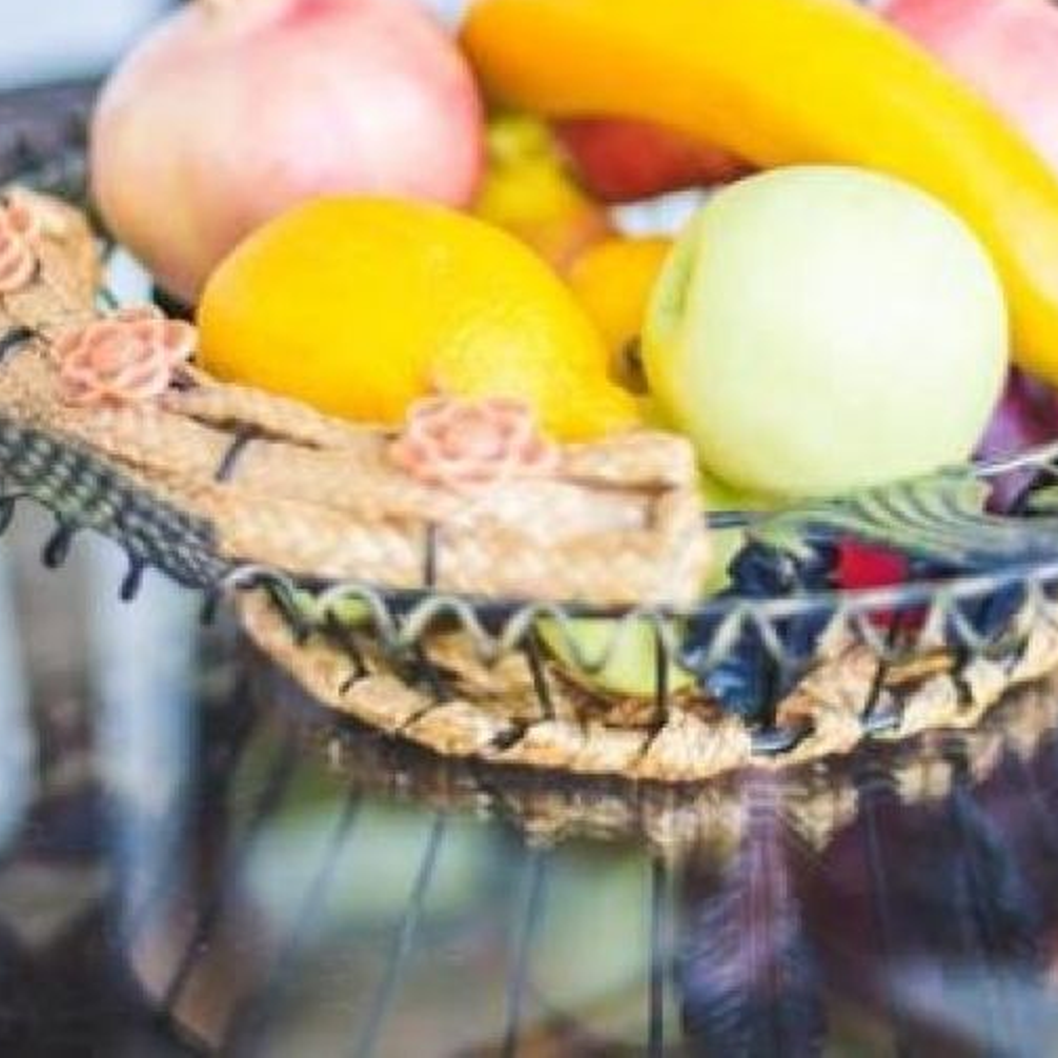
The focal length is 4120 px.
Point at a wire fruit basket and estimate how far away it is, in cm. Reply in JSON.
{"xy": [672, 566], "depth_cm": 73.8}
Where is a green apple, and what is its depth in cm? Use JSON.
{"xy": [825, 331], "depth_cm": 77.5}
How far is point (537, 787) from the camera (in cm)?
80.9
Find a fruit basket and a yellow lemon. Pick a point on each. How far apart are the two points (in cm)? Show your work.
Fruit basket: at (589, 472), depth ≈ 75.1 cm
Yellow lemon: at (404, 318), depth ≈ 79.6 cm
Difference across the image ≈ 4.5 cm
Depth difference = 79.6 - 75.1 = 4.5 cm
Total distance = sqrt(difference across the image^2 + depth difference^2) = sqrt(4.5^2 + 4.5^2) = 6.4 cm
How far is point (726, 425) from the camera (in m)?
0.79
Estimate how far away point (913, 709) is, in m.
0.81
